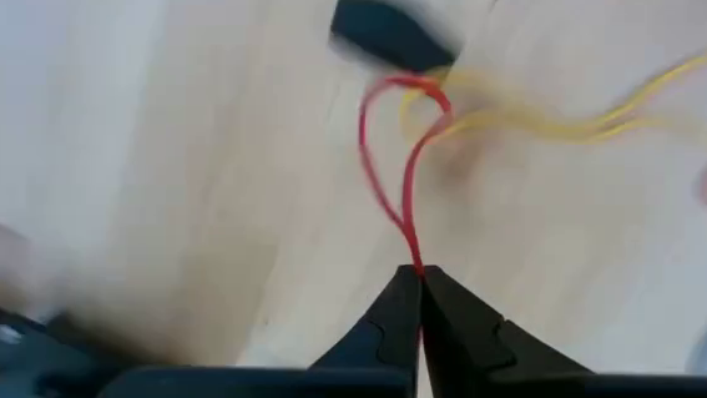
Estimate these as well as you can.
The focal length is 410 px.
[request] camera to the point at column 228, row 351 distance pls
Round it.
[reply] about 23 cm
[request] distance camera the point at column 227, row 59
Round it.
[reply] about 19 cm
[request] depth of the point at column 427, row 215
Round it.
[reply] about 19 cm
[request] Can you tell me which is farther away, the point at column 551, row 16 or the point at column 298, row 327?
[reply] the point at column 298, row 327
